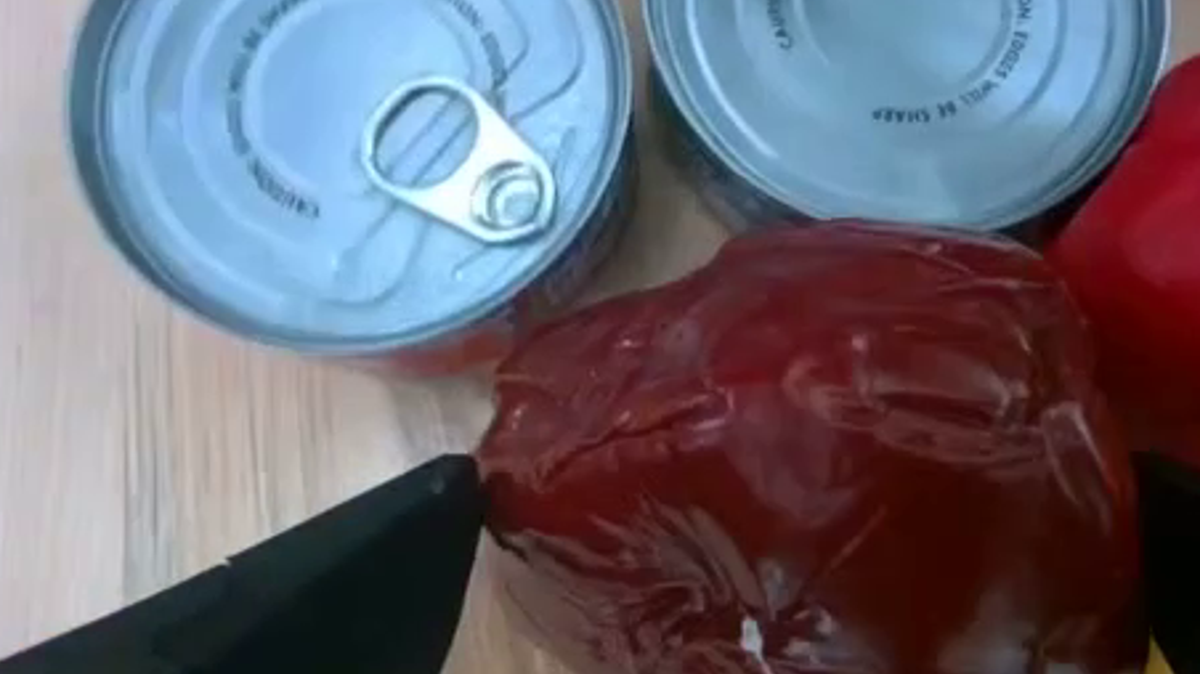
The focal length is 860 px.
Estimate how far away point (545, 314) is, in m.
0.142
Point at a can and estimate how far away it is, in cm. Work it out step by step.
Position in the image: (349, 72)
Edge pixels: (70, 115), (630, 115)
Span in the image = 630 - 70 = 560 px
Actual span ≈ 8.4 cm
Distance from the camera = focal length · actual span / span in the image = 860 · 8.4 / 560 = 12.9 cm
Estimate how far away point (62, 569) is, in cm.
14.8
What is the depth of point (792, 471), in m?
0.086
